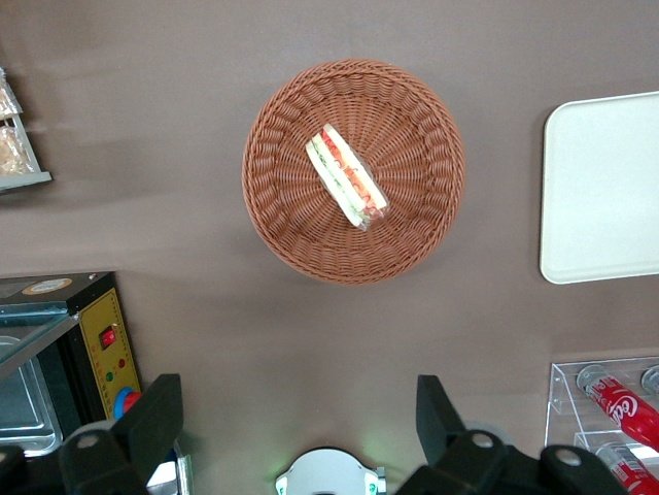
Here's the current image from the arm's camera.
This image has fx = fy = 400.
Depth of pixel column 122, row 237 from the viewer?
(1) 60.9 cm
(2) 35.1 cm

1

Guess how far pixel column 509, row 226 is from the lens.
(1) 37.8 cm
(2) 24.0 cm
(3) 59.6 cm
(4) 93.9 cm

3

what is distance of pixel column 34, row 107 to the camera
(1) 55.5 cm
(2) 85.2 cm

1

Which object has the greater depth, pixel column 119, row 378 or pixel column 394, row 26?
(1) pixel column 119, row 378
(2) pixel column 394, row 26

1

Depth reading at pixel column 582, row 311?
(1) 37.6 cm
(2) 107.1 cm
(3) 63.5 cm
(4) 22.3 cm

3

